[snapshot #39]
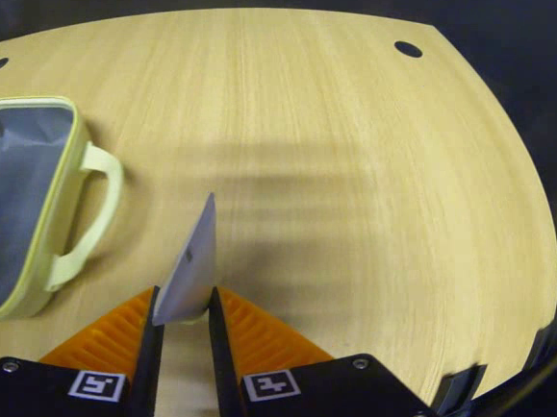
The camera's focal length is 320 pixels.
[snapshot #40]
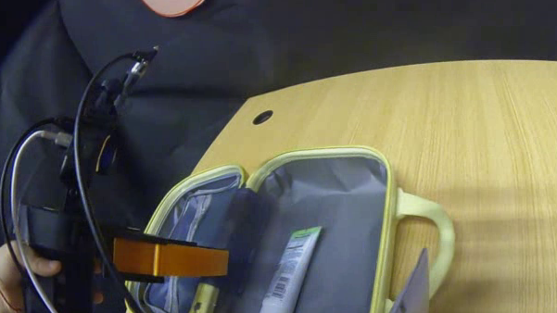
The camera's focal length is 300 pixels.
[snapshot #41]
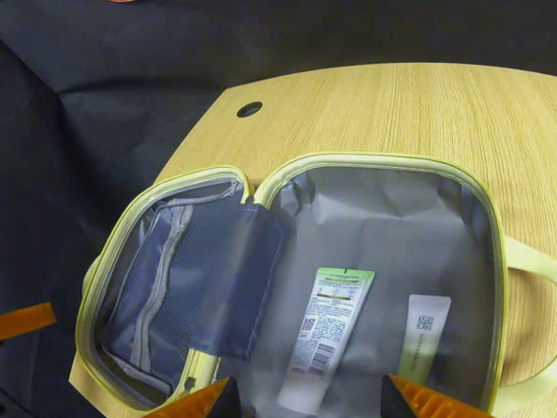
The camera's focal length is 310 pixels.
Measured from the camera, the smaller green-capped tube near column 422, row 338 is 20 cm away.
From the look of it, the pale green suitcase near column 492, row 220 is 19 cm from the camera.
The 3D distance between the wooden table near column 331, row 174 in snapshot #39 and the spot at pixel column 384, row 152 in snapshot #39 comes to 8 cm.
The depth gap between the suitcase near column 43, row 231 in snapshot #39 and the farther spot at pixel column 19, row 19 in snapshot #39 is 19 cm.
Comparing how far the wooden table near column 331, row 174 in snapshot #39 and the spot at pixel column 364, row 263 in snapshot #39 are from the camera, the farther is the wooden table near column 331, row 174 in snapshot #39.
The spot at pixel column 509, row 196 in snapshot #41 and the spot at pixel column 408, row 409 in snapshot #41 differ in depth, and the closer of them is the spot at pixel column 408, row 409 in snapshot #41.
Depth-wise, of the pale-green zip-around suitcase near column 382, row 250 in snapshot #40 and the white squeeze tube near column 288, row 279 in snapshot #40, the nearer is the pale-green zip-around suitcase.
